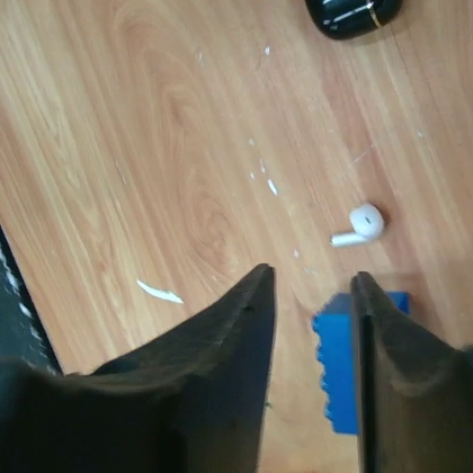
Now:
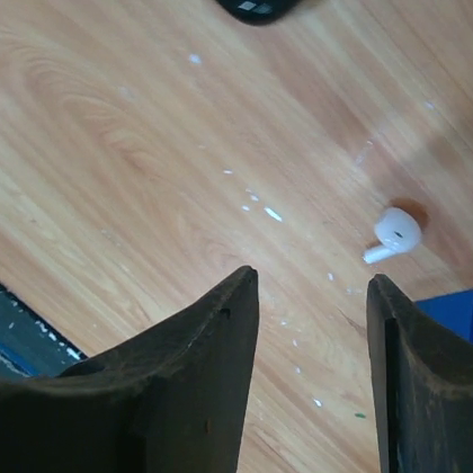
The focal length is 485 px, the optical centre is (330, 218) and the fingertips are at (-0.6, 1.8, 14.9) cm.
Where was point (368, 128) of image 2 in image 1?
[372, 139]
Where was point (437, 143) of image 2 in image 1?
[416, 164]
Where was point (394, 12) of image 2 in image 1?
[418, 64]
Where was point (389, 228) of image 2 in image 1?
[361, 215]
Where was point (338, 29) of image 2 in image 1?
[377, 62]
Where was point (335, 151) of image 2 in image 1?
[340, 147]
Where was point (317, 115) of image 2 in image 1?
[338, 117]
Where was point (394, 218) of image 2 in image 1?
[366, 211]
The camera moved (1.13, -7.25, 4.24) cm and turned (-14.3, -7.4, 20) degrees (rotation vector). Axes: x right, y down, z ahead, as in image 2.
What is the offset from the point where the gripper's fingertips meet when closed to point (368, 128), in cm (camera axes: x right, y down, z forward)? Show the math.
Same point in image 1: (372, 139)
Lens distortion: small
Corrected for the turn = (372, 139) rotated by (14.3, 7.4, -20) degrees = (386, -16)
Shift in y = -16 - 128 = -144 px
Pixels from centre = -16 - 218 = -234 px
Depth = (focal length · move down - pixels from centre · move ahead) / shift = (485 · (-7.25) - (-234) · 4.24) / (-144) = (-3516.25 - (-992.16)) / (-144) = -2524.09 / (-144) = 17.5 cm
Right of the camera = (x - centre x) · depth / focal length = (368 - 330) · 17.5 / 485 = 1.4 cm
Down from the camera = (y - centre y) · depth / focal length = (128 - 218) · 17.5 / 485 = -3.2 cm
Offset = (right, down, depth) - fingertips = (1.4, -3.2, 17.5) - (-0.6, 1.8, 14.9) = (2.0, -5.0, 2.6) cm
Between the fingers? no
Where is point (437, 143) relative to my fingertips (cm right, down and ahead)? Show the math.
Same point in image 1: (416, 164)
Lens distortion: small
Corrected for the turn = (416, 164) rotated by (14.3, 7.4, -20) degrees = (441, -8)
Shift in y = -8 - 143 = -151 px
Pixels from centre = -8 - 218 = -226 px
Depth = (focal length · move down - pixels from centre · move ahead) / shift = (485 · (-7.25) - (-226) · 4.24) / (-151) = (-3516.25 - (-958.24)) / (-151) = -2558.01 / (-151) = 16.9 cm
Right of the camera = (x - centre x) · depth / focal length = (437 - 330) · 16.9 / 485 = 3.7 cm
Down from the camera = (y - centre y) · depth / focal length = (143 - 218) · 16.9 / 485 = -2.6 cm
Offset = (right, down, depth) - fingertips = (3.7, -2.6, 16.9) - (-0.6, 1.8, 14.9) = (4.3, -4.4, 2.0) cm
Between the fingers? no
